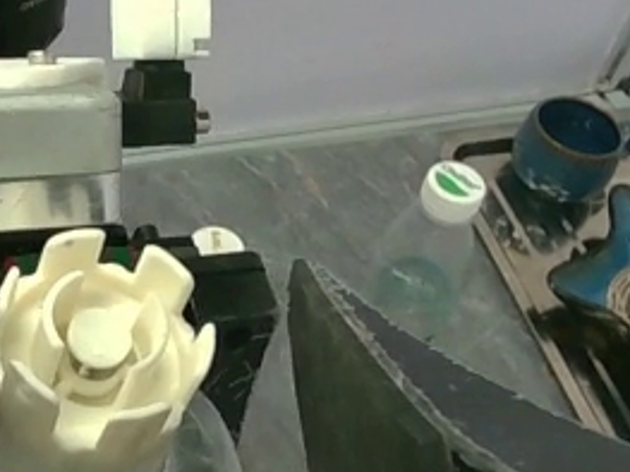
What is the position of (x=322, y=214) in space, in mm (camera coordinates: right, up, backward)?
(4, 19, -802)

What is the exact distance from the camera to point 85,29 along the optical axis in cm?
74.5

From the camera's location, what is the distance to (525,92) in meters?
1.019

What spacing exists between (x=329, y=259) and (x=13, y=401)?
64.9 cm

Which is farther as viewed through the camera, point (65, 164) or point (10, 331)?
point (65, 164)

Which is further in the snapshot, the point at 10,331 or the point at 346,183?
the point at 346,183

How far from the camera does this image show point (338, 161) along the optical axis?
845 mm

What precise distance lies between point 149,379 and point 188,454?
39mm

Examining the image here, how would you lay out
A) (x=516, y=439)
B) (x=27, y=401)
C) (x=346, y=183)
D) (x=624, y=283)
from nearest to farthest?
(x=516, y=439) < (x=27, y=401) < (x=624, y=283) < (x=346, y=183)

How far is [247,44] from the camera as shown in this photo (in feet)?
2.705

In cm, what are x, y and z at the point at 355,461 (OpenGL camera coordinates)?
(0.4, -2.5, -11.1)

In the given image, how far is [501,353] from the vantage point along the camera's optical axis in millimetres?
750

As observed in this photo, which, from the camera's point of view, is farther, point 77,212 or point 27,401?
point 77,212

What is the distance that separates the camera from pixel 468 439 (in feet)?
0.278

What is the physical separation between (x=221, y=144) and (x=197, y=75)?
0.218 ft

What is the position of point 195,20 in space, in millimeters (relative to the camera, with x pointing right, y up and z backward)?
(-22, 41, -173)

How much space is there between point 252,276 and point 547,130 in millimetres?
673

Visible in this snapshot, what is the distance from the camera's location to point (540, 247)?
82.8cm

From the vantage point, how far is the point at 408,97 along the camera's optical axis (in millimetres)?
958

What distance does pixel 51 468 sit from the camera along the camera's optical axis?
0.129 metres

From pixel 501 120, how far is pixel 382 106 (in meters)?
0.114

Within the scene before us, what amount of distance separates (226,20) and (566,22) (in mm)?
356

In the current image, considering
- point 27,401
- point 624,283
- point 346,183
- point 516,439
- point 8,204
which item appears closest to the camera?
point 516,439
